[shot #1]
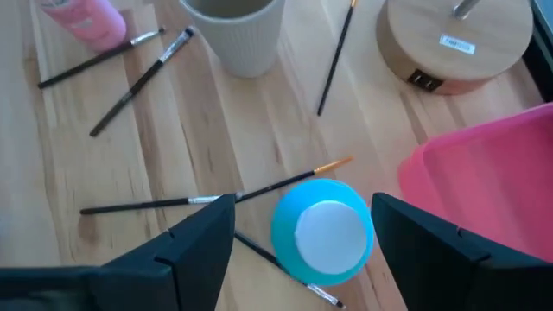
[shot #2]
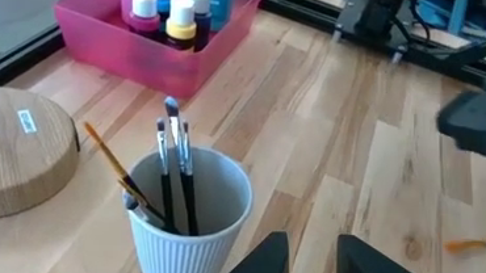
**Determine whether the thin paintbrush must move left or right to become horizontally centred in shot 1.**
right

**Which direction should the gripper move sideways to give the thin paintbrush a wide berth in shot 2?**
left

